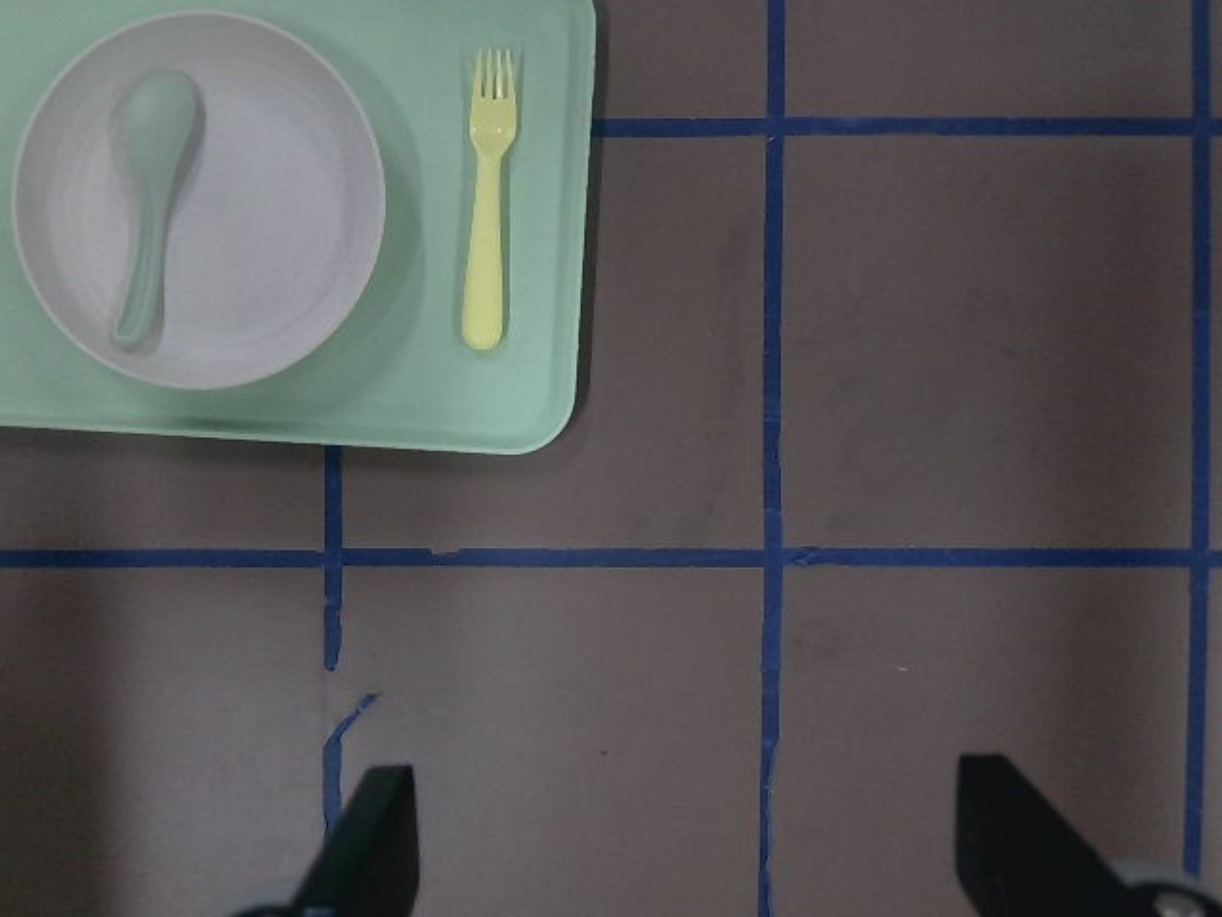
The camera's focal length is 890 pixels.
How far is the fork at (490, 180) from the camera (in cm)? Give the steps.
Physical size ≈ 16.3 cm
Edges: (484, 349), (496, 51)
Size in pixels = √((496 - 484)² + (349 - 51)²) = 298 px
Distance from the camera = focal length × physical size / size in pixels = 890 × 16.3 / 298 = 48.7 cm
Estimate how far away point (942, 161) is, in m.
0.485
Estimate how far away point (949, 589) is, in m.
0.490
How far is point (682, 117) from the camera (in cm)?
48.6
